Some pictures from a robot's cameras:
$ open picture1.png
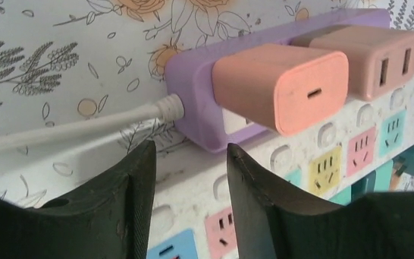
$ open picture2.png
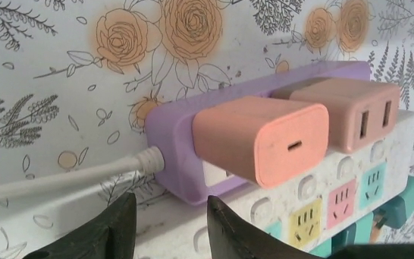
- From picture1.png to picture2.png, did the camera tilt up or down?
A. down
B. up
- B. up
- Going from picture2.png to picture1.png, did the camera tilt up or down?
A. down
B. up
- A. down
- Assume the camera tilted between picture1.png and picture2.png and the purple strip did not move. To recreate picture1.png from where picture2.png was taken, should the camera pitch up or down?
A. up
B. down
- B. down
